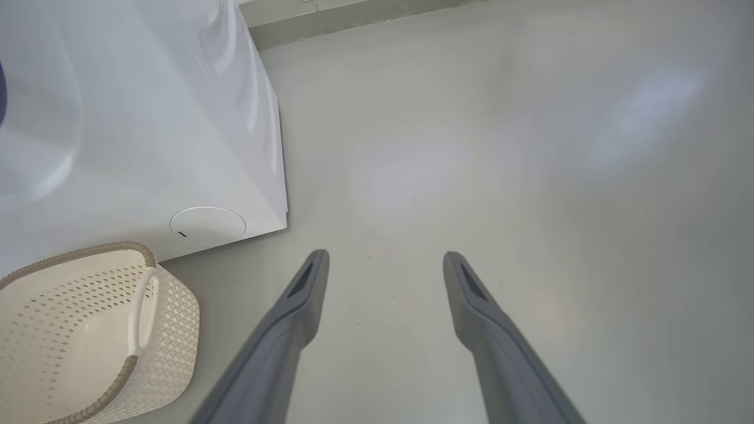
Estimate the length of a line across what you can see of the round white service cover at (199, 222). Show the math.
Real size ≈ 10.5 cm
Edge pixels: (174, 215), (242, 234)
Size in pixels = √((242 - 174)² + (234 - 215)²) = 71 px
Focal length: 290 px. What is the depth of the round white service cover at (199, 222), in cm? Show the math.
Depth = focal length · real size / size in pixels = 290 · 10.5 / 71 = 42.9 cm
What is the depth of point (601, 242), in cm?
44.4
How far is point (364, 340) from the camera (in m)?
0.411
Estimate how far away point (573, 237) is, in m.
0.455
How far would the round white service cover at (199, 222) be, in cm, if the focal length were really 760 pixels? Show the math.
Depth = focal length · real size / size in pixels = 760 · 10.5 / 71 = 112.4 cm
